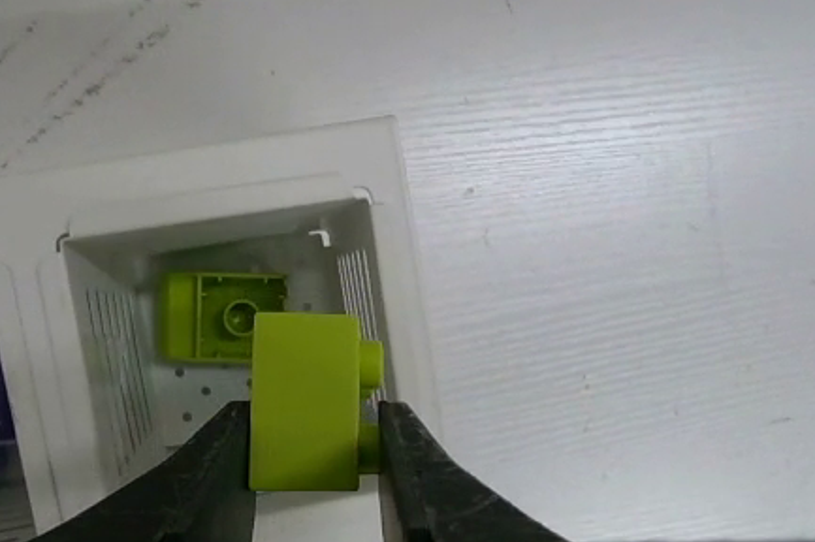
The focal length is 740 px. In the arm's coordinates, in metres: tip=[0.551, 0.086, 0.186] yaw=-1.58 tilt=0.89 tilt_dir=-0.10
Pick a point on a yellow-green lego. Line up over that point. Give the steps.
Yellow-green lego: pixel (315, 367)
Spot straight below the gripper: (315, 416)
Gap right in the picture ~ -0.001 m
Gap up in the picture ~ 0.010 m
Picture right, in the arm's axes = (cos(yaw), sin(yaw)) = (cos(-1.58), sin(-1.58)) = (-0.009, -1.000)
Picture up, in the arm's axes = (-sin(yaw), cos(yaw)) = (1.000, -0.009)
Move = gap right * picture right + gap up * picture up = -0.001 * (-0.009, -1.000) + 0.010 * (1.000, -0.009) = (0.010, 0.001) m
New position = tip + move = (0.551, 0.086) + (0.010, 0.001) = (0.561, 0.087) m
Distance to move = sqrt(0.010**2 + 0.001**2) = 0.010 m
Lined up before the move (within 0.02 m)? 0.010 < 0.02, so yes
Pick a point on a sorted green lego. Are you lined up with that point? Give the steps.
Sorted green lego: pixel (207, 307)
Spot straight below the gripper: (315, 416)
Gap right in the picture ~ -0.029 m
Gap up in the picture ~ 0.025 m
Picture right, in the arm's axes = (cos(yaw), sin(yaw)) = (cos(-1.58), sin(-1.58)) = (-0.009, -1.000)
Picture up, in the arm's axes = (-sin(yaw), cos(yaw)) = (1.000, -0.009)
Move = gap right * picture right + gap up * picture up = -0.029 * (-0.009, -1.000) + 0.025 * (1.000, -0.009) = (0.025, 0.029) m
New position = tip + move = (0.551, 0.086) + (0.025, 0.029) = (0.576, 0.115) m
Distance to move = sqrt(0.025**2 + 0.029**2) = 0.038 m
Lined up (within 0.02 m)? 0.038 >= 0.02, so no
